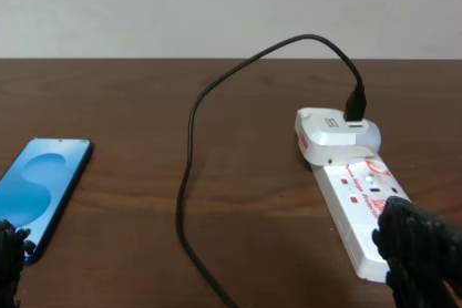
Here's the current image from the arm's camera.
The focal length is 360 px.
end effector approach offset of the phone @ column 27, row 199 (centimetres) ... 19.1
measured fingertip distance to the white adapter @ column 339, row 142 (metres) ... 0.265
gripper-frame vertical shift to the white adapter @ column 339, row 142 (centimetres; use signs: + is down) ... 8.7
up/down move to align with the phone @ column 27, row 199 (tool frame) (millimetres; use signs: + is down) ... 138
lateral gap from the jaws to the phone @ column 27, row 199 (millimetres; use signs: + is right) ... -145
